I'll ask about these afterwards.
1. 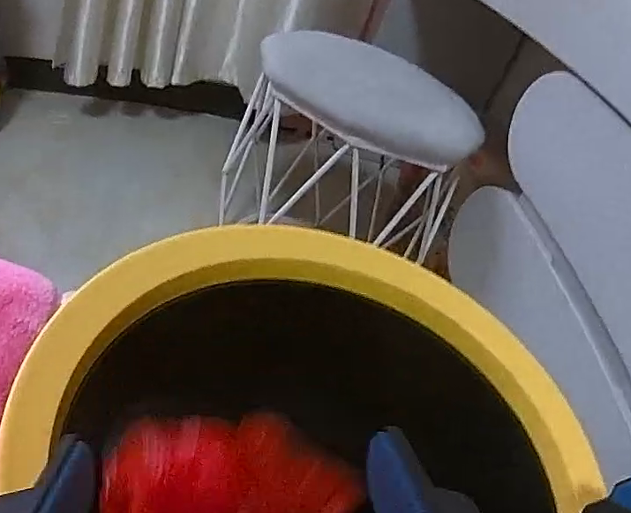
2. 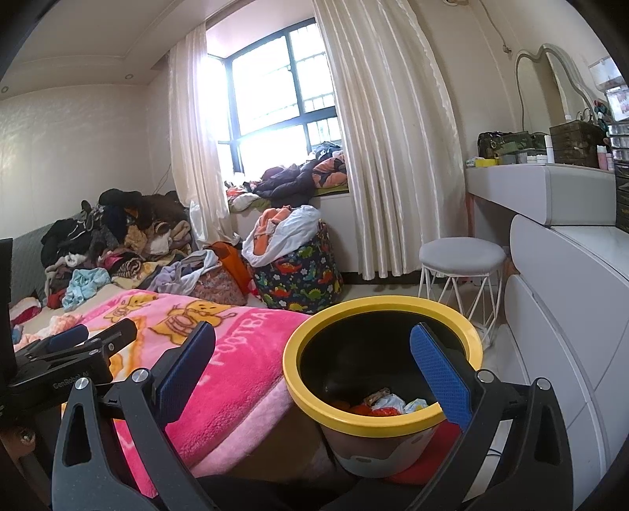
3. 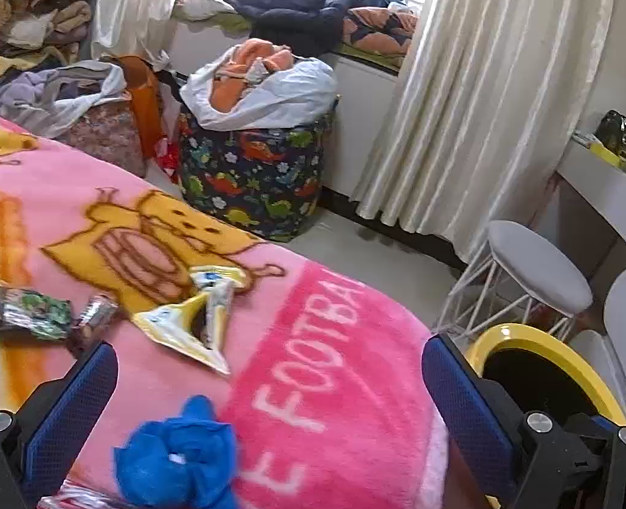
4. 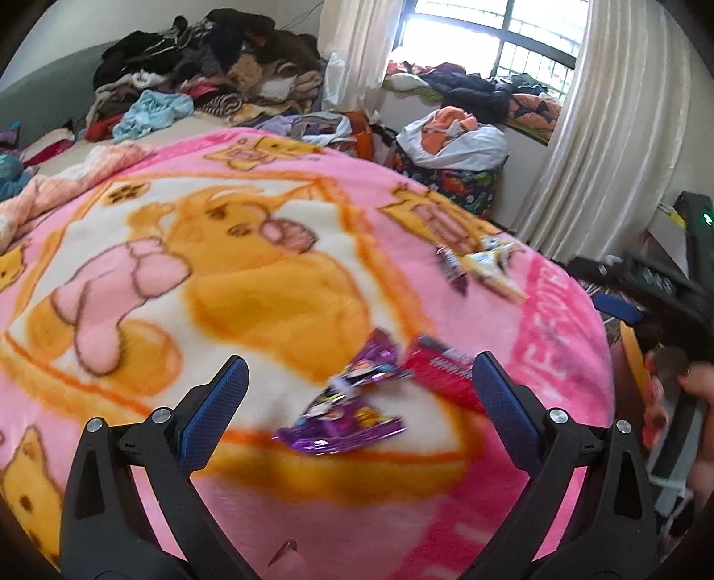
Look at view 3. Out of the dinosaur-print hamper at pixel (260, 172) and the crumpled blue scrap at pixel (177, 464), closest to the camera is the crumpled blue scrap.
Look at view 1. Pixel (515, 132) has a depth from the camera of 0.717 m.
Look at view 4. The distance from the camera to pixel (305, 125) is 1.106 m.
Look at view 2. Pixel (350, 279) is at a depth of 1.674 m.
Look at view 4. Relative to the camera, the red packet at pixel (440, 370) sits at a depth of 0.147 m.
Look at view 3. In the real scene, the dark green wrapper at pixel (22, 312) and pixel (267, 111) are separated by 0.941 m, point to point.
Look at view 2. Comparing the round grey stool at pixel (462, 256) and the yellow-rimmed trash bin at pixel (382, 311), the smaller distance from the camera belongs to the yellow-rimmed trash bin.
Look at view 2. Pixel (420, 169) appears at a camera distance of 1.180 m.
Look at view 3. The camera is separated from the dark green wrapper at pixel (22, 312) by 0.198 m.
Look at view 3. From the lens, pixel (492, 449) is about 0.070 m away.
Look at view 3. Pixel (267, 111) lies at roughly 1.020 m from the camera.
